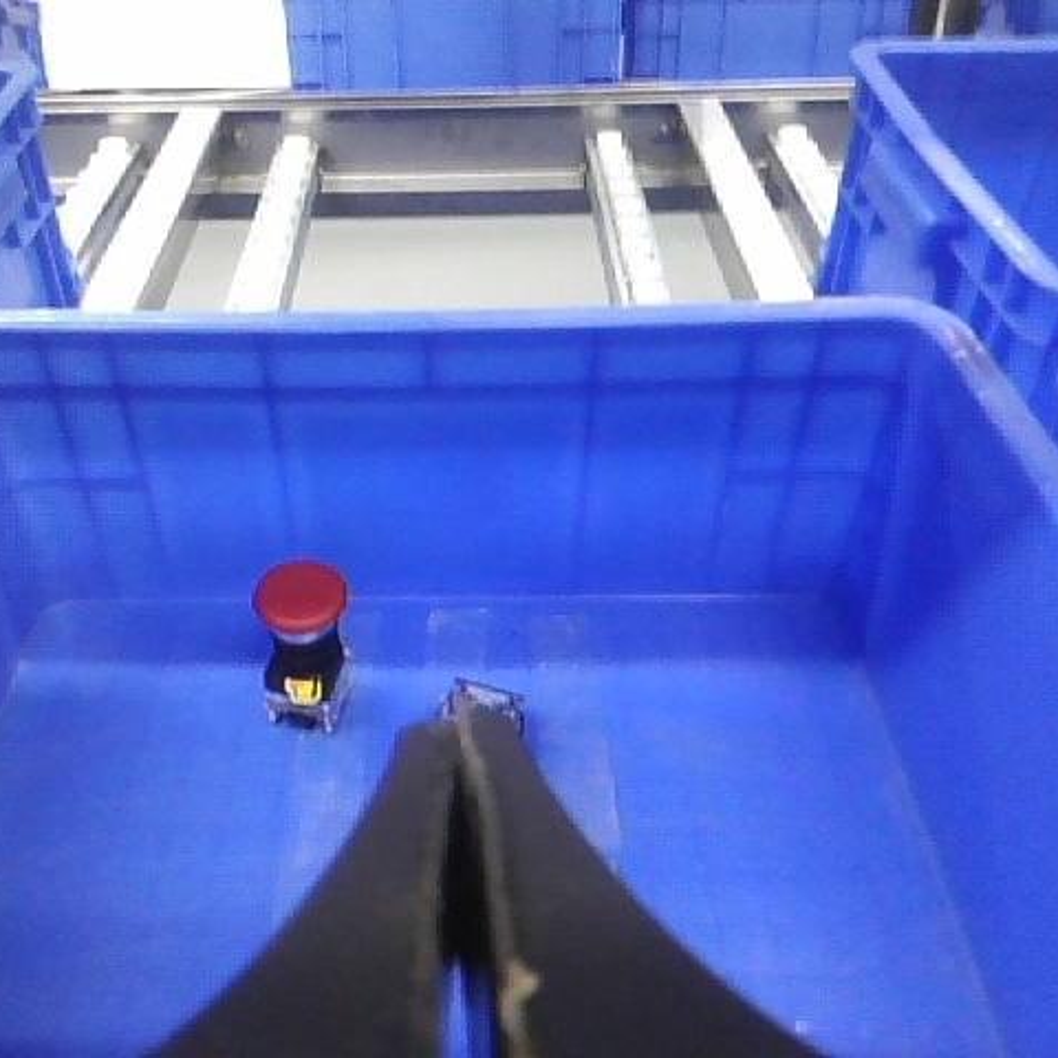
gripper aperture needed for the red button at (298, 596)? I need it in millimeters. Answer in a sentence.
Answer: For the red button at (298, 596), the width is 37 mm.
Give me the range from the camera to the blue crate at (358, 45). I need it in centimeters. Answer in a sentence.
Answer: In this image, the depth of the blue crate at (358, 45) is roughly 124.6 cm.
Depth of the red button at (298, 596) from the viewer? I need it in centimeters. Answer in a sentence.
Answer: The red button at (298, 596) is at a depth of 43.6 cm.
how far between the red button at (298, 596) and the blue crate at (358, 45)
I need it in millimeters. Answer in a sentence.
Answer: The red button at (298, 596) and the blue crate at (358, 45) are 989 mm apart.
